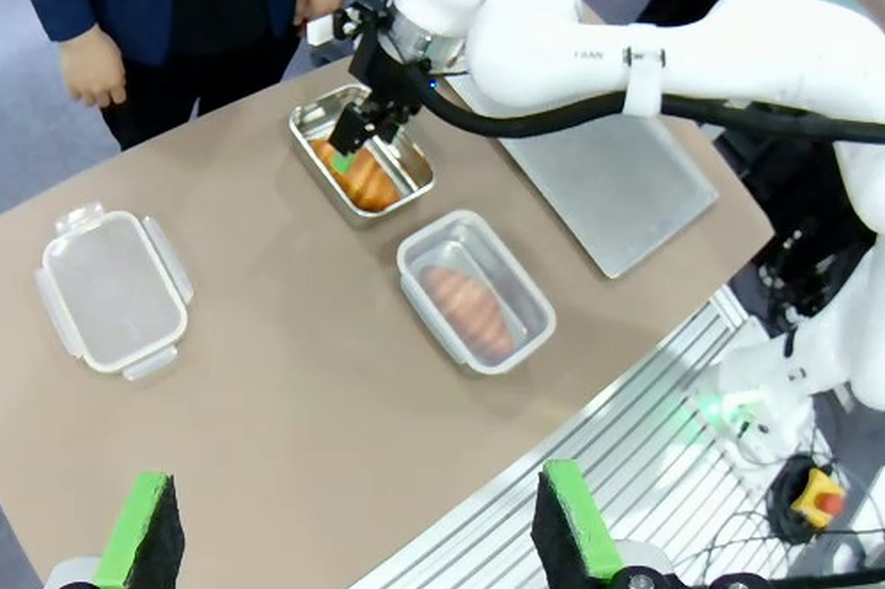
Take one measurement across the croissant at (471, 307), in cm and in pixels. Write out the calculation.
Physical size ≈ 14.0 cm
Endpoints: (438, 266), (509, 355)
Apparent size = √((509 - 438)² + (355 - 266)²) = 114 px
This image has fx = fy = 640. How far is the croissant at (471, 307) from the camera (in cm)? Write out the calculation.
Depth = focal length · physical size / apparent size = 640 · 14.0 / 114 = 78.6 cm
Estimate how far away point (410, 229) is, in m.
0.823
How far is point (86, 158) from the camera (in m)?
1.755
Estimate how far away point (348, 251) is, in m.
0.797
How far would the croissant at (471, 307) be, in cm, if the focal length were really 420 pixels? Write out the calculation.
Depth = focal length · physical size / apparent size = 420 · 14.0 / 114 = 51.6 cm
